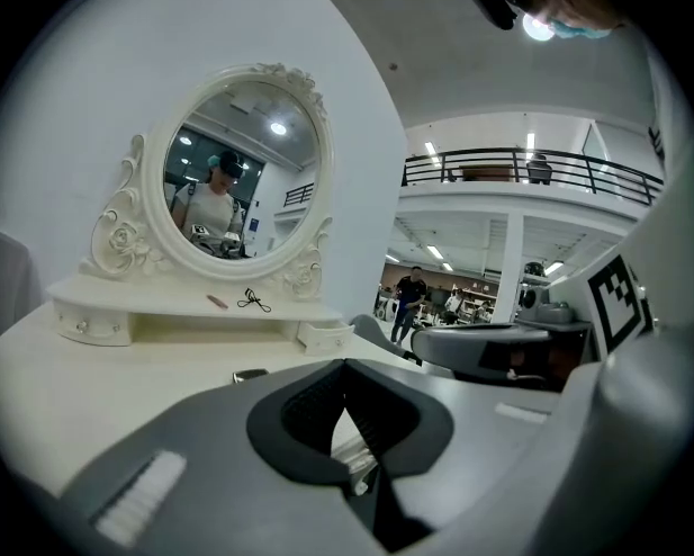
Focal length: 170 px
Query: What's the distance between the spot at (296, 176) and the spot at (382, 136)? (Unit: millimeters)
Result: 654
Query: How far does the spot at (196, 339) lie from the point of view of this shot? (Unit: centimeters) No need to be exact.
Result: 30
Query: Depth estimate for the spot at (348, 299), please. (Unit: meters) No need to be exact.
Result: 0.82
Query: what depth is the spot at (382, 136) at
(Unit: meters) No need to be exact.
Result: 0.79
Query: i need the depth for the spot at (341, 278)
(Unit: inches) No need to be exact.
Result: 30
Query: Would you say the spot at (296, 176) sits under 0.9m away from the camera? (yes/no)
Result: yes
